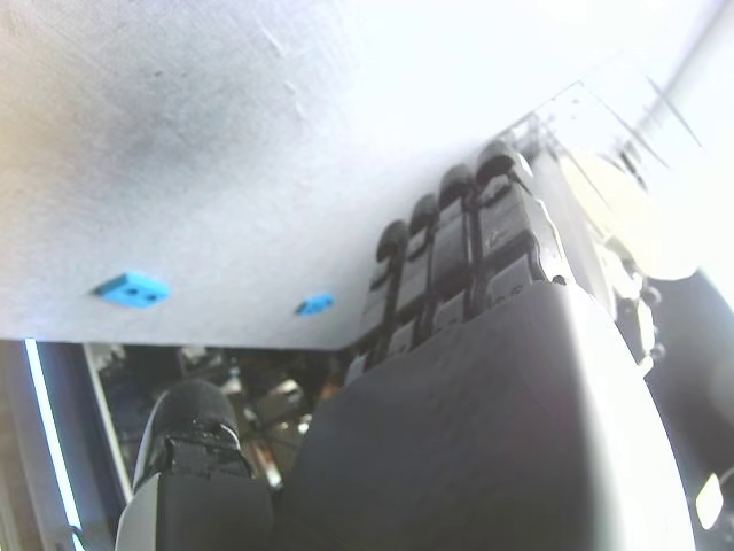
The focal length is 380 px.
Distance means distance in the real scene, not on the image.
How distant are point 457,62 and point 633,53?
190 mm

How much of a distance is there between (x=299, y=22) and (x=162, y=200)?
0.12 meters

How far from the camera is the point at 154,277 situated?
282 mm

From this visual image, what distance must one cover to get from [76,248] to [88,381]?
41.3 cm

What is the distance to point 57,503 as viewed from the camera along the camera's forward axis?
410 millimetres

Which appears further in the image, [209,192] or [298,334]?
[298,334]

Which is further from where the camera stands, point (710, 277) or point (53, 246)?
point (710, 277)

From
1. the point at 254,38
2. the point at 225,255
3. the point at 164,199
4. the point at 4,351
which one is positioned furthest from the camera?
the point at 4,351

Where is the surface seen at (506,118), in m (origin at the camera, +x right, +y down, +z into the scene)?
(0.093, -0.142, 0.308)

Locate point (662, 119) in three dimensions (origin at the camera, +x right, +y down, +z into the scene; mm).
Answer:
(313, -201, 433)

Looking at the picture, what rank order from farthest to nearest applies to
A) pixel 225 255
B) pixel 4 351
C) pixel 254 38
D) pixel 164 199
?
pixel 4 351, pixel 225 255, pixel 164 199, pixel 254 38

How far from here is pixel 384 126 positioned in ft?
0.82

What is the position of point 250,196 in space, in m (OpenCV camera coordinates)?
(-0.094, -0.064, 0.251)

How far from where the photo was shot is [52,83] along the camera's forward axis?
5.39 inches

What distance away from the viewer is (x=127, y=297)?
278 mm

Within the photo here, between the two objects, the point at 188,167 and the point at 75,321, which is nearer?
the point at 188,167

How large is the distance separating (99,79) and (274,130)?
0.268 feet

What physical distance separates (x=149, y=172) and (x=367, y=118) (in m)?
0.13

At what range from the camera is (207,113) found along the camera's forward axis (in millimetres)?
180

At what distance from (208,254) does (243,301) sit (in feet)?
0.38

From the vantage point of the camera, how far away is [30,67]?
12.9cm

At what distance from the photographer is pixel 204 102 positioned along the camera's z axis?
6.87 inches

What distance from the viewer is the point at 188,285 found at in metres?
0.32
